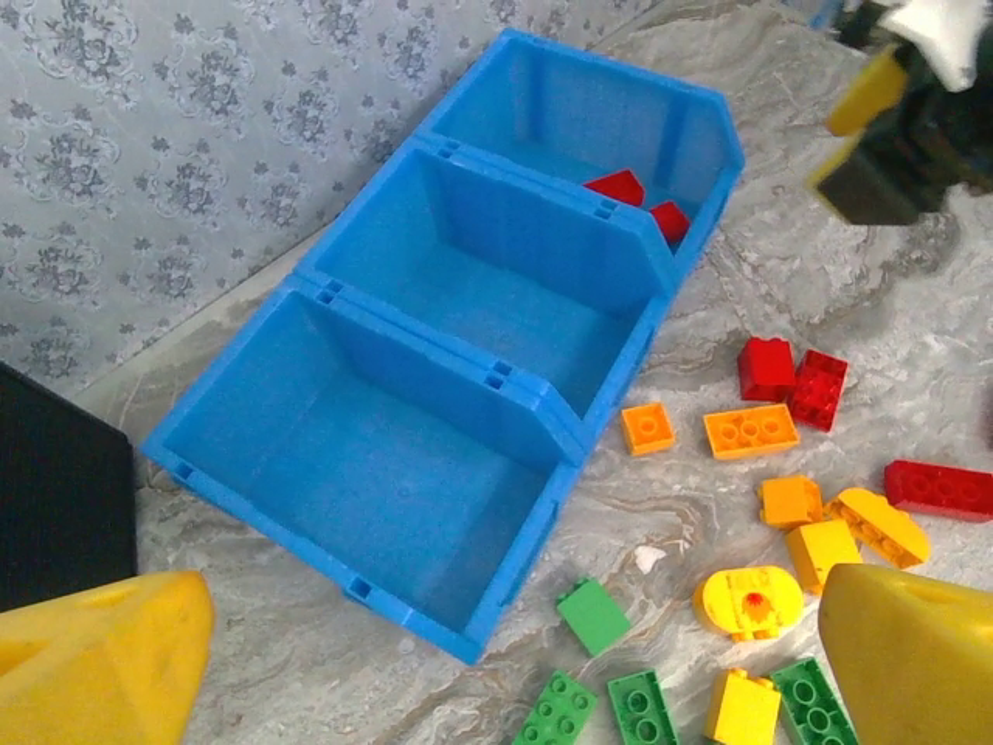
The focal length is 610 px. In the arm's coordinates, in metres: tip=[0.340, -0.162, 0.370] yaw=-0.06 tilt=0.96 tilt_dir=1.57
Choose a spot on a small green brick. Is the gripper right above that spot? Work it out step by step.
Small green brick: at (587, 609)
Spot straight below the gripper: (552, 687)
Error right in the image ~ 0.024 m
Error up in the image ~ 0.045 m
Image right, in the arm's axes = (cos(yaw), sin(yaw)) = (cos(-0.06), sin(-0.06)) = (0.998, -0.060)
Image up, in the arm's axes = (-sin(yaw), cos(yaw)) = (0.060, 0.998)
Move = error right * image right + error up * image up = 0.024 * (0.998, -0.060) + 0.045 * (0.060, 0.998) = (0.027, 0.043) m
Target = tip + move = (0.340, -0.162) + (0.027, 0.043) = (0.367, -0.119) m
Distance to move = sqrt(0.027**2 + 0.043**2) = 0.051 m
Lined up (within 0.02 m)? 0.051 >= 0.02, so no
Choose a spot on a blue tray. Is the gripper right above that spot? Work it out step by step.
Blue tray: at (401, 419)
Spot straight below the gripper: (552, 687)
Error right in the image ~ -0.116 m
Error up in the image ~ 0.192 m
Image right, in the arm's axes = (cos(yaw), sin(yaw)) = (cos(-0.06), sin(-0.06)) = (0.998, -0.060)
Image up, in the arm's axes = (-sin(yaw), cos(yaw)) = (0.060, 0.998)
Move = error right * image right + error up * image up = -0.116 * (0.998, -0.060) + 0.192 * (0.060, 0.998) = (-0.104, 0.199) m
Target = tip + move = (0.340, -0.162) + (-0.104, 0.199) = (0.236, 0.037) m
Distance to move = sqrt((-0.104)**2 + 0.199**2) = 0.225 m
Lined up (within 0.02 m)? 0.225 >= 0.02, so no
